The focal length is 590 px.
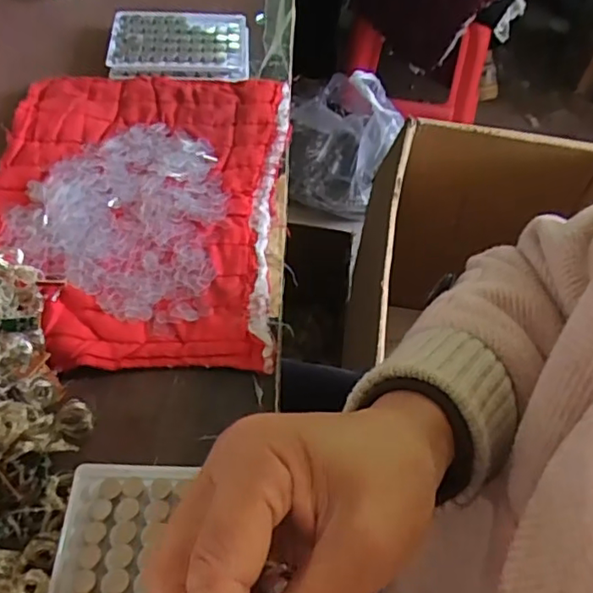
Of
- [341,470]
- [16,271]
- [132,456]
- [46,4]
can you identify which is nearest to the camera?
[341,470]

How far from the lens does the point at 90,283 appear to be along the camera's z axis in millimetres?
409

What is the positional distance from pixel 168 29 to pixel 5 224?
10.75 inches

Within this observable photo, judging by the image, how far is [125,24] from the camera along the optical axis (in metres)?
0.586

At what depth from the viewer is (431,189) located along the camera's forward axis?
0.895m

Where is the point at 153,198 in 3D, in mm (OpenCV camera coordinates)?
(-111, -76, 457)

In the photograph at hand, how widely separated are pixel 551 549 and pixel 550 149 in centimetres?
80.6

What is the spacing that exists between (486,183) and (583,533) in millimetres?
778

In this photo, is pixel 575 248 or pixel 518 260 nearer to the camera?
pixel 575 248

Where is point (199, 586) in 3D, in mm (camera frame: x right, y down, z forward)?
(-28, 82, 168)

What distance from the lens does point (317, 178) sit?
4.642 feet

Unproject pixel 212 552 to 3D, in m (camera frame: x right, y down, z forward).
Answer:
(-0.024, 0.074, 0.171)

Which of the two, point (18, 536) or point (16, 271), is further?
point (16, 271)

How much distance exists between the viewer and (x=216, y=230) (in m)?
0.443

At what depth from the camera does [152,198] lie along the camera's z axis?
17.90 inches

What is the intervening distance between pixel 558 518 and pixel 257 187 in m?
0.335

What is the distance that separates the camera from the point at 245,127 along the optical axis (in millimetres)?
518

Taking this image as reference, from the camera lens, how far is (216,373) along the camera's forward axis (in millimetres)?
380

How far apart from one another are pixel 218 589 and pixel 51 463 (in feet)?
0.672

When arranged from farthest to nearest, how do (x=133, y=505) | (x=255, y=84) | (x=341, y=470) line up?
(x=255, y=84)
(x=133, y=505)
(x=341, y=470)

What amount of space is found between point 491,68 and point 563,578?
1.766 metres

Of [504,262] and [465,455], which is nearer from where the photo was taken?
[465,455]

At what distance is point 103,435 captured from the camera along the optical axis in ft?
1.156
